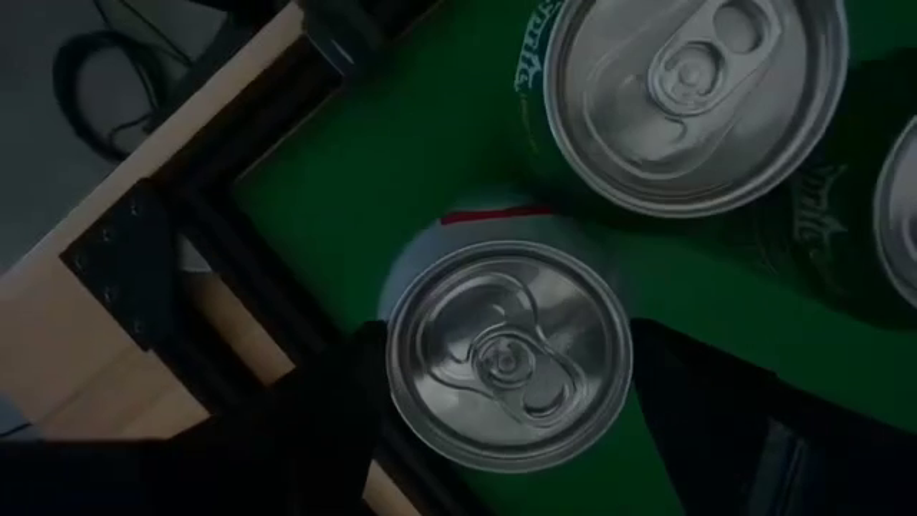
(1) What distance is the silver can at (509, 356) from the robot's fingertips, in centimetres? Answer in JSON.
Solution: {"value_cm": 0.8}
